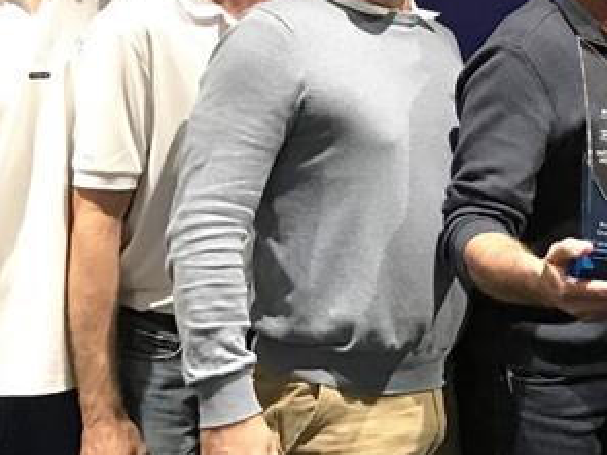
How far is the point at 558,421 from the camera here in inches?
95.0

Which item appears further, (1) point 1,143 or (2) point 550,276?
(1) point 1,143

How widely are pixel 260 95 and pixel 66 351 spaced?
24.4 inches

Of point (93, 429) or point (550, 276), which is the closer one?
point (550, 276)

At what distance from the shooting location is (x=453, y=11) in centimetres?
314

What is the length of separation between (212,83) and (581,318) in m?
0.70

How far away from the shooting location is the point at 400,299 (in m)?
2.33

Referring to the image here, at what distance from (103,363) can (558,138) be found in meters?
0.86

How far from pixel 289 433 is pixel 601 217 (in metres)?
0.62

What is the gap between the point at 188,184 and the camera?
2284mm

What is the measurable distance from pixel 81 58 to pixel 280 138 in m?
0.43

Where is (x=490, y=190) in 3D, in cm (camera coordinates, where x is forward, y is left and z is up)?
(224, -29, 6)

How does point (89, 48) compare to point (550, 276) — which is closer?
point (550, 276)

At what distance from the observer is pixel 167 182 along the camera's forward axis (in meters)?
2.53

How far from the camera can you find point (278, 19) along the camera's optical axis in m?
2.31

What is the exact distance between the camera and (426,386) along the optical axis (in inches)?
95.4

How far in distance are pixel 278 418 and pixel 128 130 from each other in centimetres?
55

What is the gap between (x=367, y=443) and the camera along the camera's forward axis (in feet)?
7.78

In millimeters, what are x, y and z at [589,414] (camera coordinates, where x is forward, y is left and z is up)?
(2425, -486, -319)

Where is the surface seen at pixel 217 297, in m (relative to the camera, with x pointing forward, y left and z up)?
(2.24, 0.13, -0.11)

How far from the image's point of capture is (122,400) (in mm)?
2584
